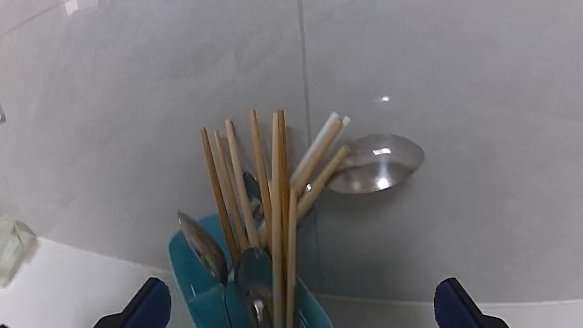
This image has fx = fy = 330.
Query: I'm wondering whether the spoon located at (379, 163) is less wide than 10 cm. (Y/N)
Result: Y
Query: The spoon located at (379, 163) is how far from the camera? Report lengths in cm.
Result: Roughly 18.1 cm
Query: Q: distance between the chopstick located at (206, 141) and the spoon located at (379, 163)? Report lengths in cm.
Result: Roughly 13.3 cm
